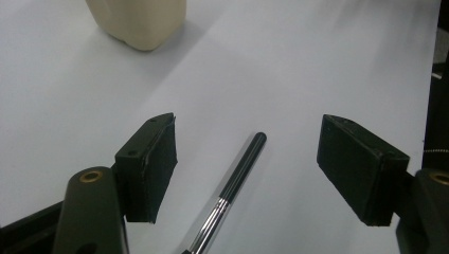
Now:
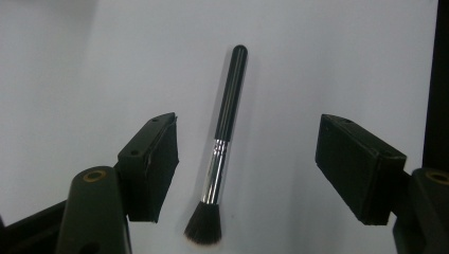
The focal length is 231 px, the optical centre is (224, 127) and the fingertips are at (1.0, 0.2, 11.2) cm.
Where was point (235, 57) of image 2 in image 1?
[255, 141]
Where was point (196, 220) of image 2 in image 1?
out of view
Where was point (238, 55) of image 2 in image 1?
[258, 140]
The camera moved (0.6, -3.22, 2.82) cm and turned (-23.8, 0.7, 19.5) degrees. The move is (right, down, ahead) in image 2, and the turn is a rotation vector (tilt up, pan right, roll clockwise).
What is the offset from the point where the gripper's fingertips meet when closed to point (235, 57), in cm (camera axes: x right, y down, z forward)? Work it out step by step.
Same point in image 1: (255, 141)
Lens distortion: small
Corrected for the turn = (255, 141) rotated by (23.8, -0.7, -19.5) degrees = (240, 31)
Parallax in y = 31 - 57 = -26 px
Pixels from centre = 31 - 127 = -96 px
Depth = (focal length × move down - pixels from centre × move ahead) / parallax = (231 × (-3.22) - (-96) × 2.82) / (-26) = (-743.82 - (-270.72)) / (-26) = -473.1 / (-26) = 18.2 cm
Right of the camera = (x - centre x) × depth / focal length = (235 - 224) × 18.2 / 231 = 0.9 cm
Down from the camera = (y - centre y) × depth / focal length = (57 - 127) × 18.2 / 231 = -5.5 cm
Offset = (right, down, depth) - fingertips = (0.9, -5.5, 18.2) - (1.0, 0.2, 11.2) = (-0.1, -5.7, 7.0) cm
Would the fingertips close on that exact spot? no
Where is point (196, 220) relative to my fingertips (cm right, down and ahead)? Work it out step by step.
Same point in image 1: out of view, so can't triangulate
Estimated depth ≈ 16.7 cm
Right of the camera = (x - centre x) × depth / focal length = (196 - 224) × 16.7 / 231 = -2.0 cm
Down from the camera = (y - centre y) × depth / focal length = (220 - 127) × 16.7 / 231 = 6.7 cm
Offset = (right, down, depth) - fingertips = (-2.0, 6.7, 16.7) - (1.0, 0.2, 11.2) = (-3.0, 6.5, 5.5) cm
Would the fingertips close on that exact spot? no
